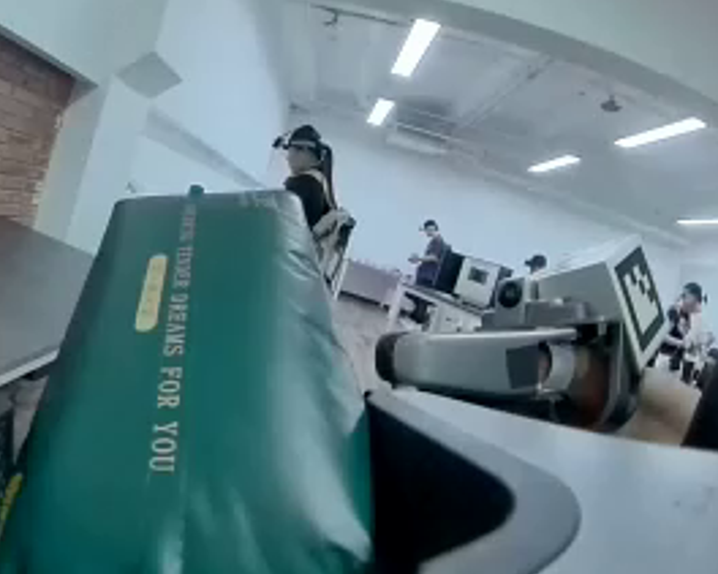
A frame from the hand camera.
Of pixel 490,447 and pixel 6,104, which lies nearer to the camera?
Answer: pixel 490,447
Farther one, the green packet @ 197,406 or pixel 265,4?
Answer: pixel 265,4
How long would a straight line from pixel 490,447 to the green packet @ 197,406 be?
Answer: about 0.066 m
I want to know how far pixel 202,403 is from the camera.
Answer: about 0.096 m
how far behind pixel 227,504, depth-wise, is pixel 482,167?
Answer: about 5.527 m
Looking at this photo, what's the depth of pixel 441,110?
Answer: about 4.991 m
